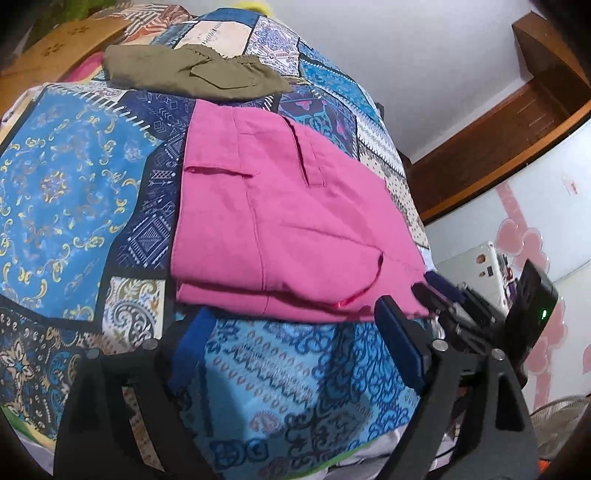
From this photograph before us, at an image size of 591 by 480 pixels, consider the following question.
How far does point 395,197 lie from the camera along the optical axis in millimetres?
473

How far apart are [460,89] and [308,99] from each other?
6.922 ft

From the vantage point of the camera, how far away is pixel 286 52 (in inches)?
19.62

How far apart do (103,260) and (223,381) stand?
124mm

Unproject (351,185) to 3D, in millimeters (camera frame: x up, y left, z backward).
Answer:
(46, -49, -192)

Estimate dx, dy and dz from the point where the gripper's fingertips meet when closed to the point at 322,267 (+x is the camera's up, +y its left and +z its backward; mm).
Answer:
(18, -15, -1)

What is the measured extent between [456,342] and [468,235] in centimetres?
136.8

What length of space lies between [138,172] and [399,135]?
237.4 centimetres

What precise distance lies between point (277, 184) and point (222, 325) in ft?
0.332

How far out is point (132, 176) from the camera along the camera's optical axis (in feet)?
0.513

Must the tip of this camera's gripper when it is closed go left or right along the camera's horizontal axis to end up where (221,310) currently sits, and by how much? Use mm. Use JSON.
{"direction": "left", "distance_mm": 38}

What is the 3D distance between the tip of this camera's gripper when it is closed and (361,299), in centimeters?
4.1

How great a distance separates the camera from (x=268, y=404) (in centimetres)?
8.5

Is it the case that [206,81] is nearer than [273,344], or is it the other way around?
[273,344]

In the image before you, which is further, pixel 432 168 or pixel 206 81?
pixel 432 168

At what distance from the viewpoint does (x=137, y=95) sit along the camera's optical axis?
0.172 m

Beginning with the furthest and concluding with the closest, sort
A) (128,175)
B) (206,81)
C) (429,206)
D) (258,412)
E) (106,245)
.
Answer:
(429,206) → (206,81) → (128,175) → (106,245) → (258,412)

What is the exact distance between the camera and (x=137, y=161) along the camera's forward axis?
166 mm

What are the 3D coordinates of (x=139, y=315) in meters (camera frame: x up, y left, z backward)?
(-0.043, 0.086, -0.097)

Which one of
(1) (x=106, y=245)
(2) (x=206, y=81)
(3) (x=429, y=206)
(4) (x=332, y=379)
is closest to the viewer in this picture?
(4) (x=332, y=379)

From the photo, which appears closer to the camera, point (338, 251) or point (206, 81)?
point (338, 251)

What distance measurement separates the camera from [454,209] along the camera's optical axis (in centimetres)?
123.6

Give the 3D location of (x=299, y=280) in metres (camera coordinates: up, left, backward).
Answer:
(-0.022, -0.001, -0.119)

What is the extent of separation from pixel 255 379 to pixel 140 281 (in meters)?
0.084

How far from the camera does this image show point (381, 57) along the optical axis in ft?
3.949

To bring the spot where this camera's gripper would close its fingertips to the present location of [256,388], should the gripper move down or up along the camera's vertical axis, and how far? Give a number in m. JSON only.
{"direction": "down", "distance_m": 0.037}

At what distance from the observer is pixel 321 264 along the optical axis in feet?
0.431
